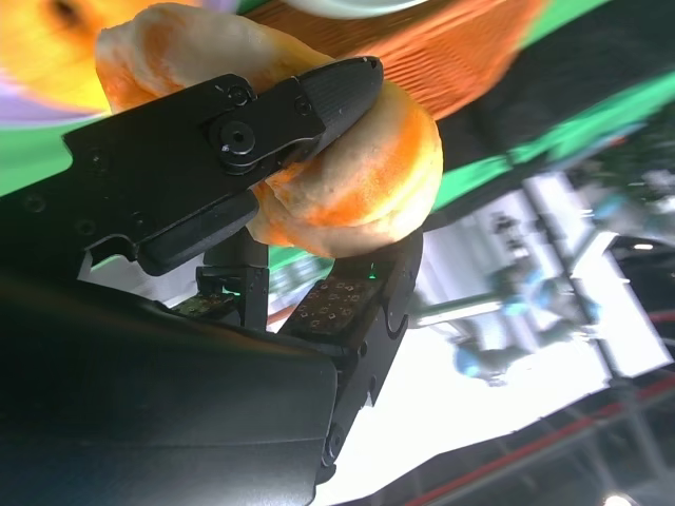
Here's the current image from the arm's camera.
the spot at (541,85) distance from lens - 0.82m.
distance camera to the spot at (84,42) - 0.24m.
line length the spot at (652,357) to the spot at (234,270) - 2.18m.
farther one between the spot at (234,270) and the spot at (652,357) - The spot at (652,357).
viewer distance to the spot at (565,390) - 1.84m.
